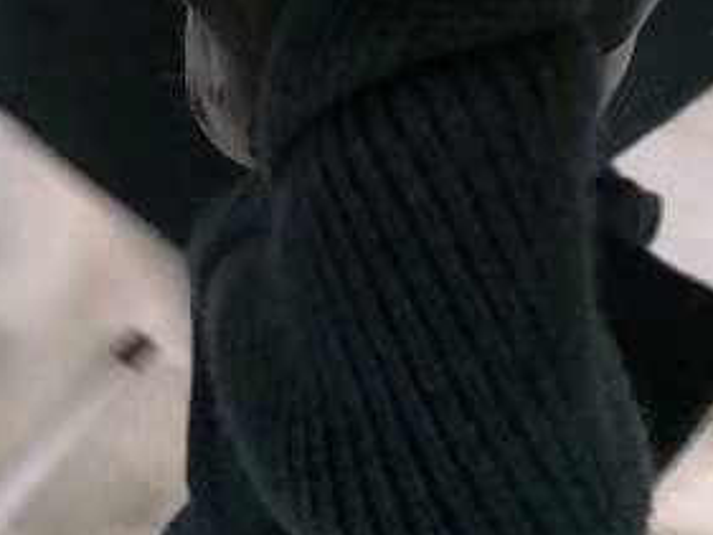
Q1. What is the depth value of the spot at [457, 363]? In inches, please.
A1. Roughly 2.1 in

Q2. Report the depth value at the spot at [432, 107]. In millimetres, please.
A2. Roughly 53 mm

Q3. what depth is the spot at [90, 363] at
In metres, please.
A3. Roughly 0.949 m

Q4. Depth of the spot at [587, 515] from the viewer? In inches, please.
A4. Roughly 2.1 in

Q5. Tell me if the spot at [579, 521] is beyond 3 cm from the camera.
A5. Yes

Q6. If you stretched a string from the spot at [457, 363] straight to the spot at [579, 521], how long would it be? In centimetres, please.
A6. Roughly 1.1 cm

